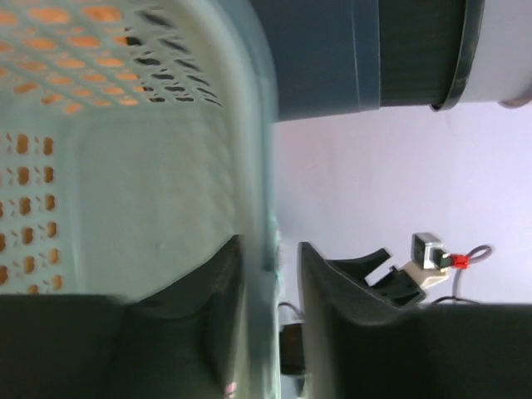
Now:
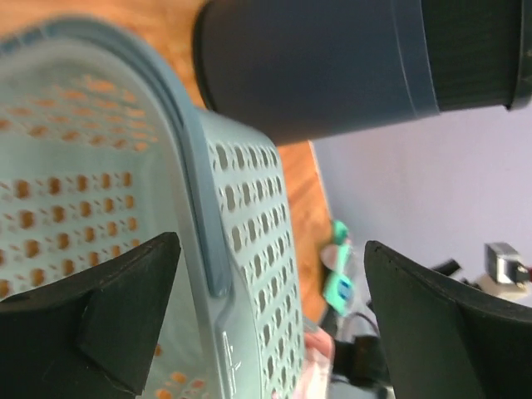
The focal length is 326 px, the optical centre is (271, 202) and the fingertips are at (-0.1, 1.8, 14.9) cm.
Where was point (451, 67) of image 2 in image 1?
[398, 62]
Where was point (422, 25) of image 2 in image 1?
[377, 16]
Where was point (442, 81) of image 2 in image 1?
[388, 75]
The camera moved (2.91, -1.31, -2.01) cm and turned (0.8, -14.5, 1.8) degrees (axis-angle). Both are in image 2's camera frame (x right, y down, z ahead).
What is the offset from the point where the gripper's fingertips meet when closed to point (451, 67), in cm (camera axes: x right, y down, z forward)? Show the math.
Same point in image 1: (398, 62)
Lens distortion: small
With the camera's turn undone = (398, 62) rotated by (-0.8, 14.5, -1.8) degrees = (499, 42)
Disparity in x = 499 − 451 = 48 px
Pixels from centre = 499 − 271 = 228 px
Depth = (focal length × move right − pixels from centre × move ahead) / disparity = (326 × 2.91 − 228 × (-2.01)) / 48 = (948.66 − (-458.28)) / 48 = 1406.94 / 48 = 29.3 cm
Right of the camera ≈ 16.5 cm
Down from the camera ≈ -12.3 cm
From the fingertips = (right, down, depth) − fingertips = (16.5, -12.3, 29.3) − (-0.1, 1.8, 14.9) = (16.6, -14.1, 14.4) cm
Between the fingers? no
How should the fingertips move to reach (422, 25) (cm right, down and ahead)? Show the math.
Same point in image 1: (377, 16)
Lens distortion: small
With the camera's turn undone = (377, 16) rotated by (-0.8, 14.5, -1.8) degrees = (470, -6)
Disparity in x = 470 − 422 = 48 px
Pixels from centre = 470 − 271 = 199 px
Depth = (focal length × move right − pixels from centre × move ahead) / disparity = (326 × 2.91 − 199 × (-2.01)) / 48 = (948.66 − (-399.99)) / 48 = 1348.65 / 48 = 28.1 cm
Right of the camera ≈ 13.3 cm
Down from the camera ≈ -15.5 cm
From the fingertips = (right, down, depth) − fingertips = (13.3, -15.5, 28.1) − (-0.1, 1.8, 14.9) = (13.4, -17.3, 13.2) cm
Between the fingers? no
